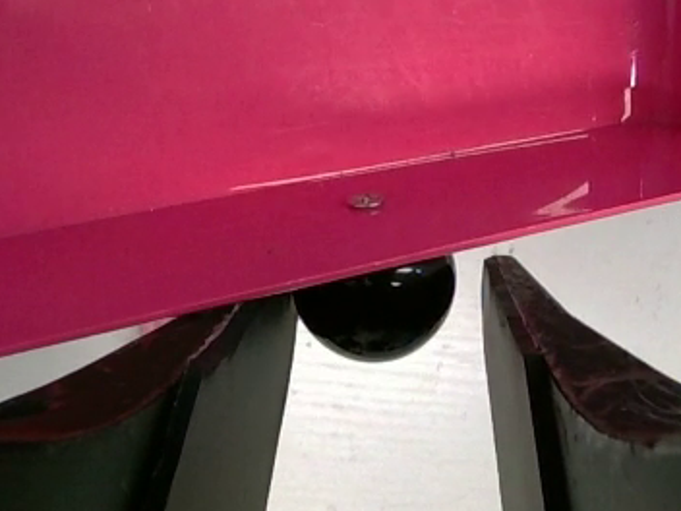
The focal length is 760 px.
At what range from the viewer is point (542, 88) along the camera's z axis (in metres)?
0.158

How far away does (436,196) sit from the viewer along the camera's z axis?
0.466 feet

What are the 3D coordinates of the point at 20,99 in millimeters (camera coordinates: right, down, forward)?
(-56, -27, 136)

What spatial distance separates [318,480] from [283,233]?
0.190 m

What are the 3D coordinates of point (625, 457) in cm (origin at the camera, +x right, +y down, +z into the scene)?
(1.9, 1.4, 5.1)

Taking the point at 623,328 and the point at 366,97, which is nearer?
the point at 366,97

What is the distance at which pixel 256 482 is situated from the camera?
12.6 cm

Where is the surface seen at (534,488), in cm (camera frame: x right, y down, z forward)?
(2.3, 2.8, 9.1)

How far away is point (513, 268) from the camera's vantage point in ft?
0.435

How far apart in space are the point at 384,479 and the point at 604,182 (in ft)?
0.657

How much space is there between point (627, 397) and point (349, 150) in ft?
0.289

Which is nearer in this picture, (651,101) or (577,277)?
(651,101)

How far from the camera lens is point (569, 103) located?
16.1cm

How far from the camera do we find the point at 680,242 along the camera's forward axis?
32.6cm

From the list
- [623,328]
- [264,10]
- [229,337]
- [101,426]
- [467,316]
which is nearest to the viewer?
[101,426]

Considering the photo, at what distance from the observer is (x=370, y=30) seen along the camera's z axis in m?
0.148

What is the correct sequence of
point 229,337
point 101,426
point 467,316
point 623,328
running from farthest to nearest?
1. point 623,328
2. point 467,316
3. point 229,337
4. point 101,426

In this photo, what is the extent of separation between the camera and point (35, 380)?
0.871 feet

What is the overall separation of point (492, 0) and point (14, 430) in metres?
0.123

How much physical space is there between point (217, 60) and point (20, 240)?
1.88 inches

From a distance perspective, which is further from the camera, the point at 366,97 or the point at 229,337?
the point at 366,97

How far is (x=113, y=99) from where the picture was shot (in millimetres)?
140
